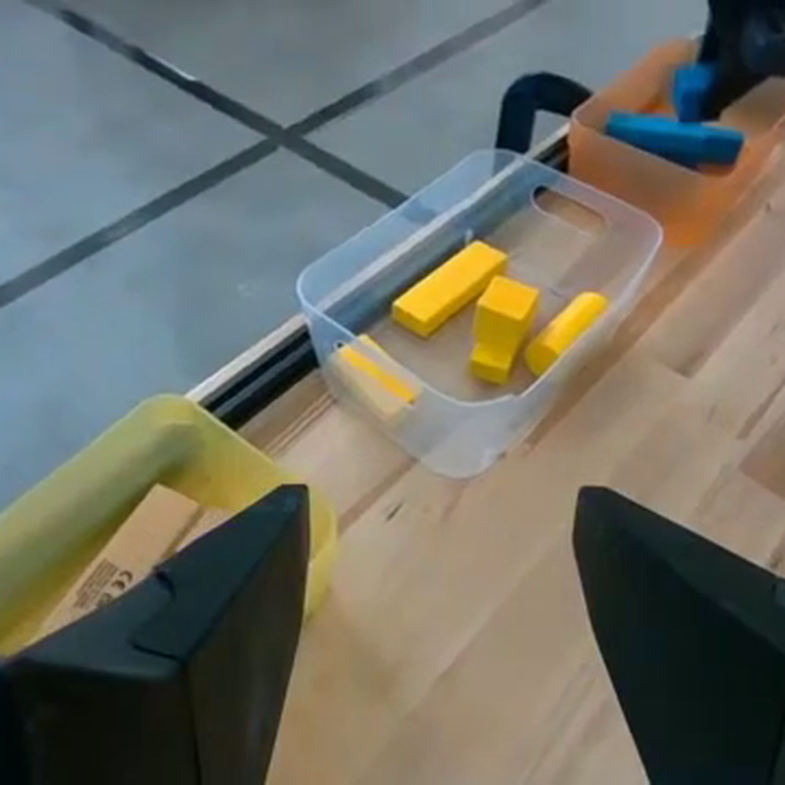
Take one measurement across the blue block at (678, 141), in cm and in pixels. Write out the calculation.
Real span ≈ 10.3 cm
Opposite edges: (605, 130), (740, 152)
Span in the image = √((740 - 605)² + (152 - 130)²) = 137 px
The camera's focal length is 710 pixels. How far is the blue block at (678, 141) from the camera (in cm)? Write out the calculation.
Depth = focal length · real span / span in the image = 710 · 10.3 / 137 = 53.4 cm
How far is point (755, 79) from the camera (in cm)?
51.3
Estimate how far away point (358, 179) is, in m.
2.098
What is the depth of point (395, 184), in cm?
207.5
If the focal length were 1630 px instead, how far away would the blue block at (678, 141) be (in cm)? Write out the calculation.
Depth = focal length · real span / span in the image = 1630 · 10.3 / 137 = 122.5 cm
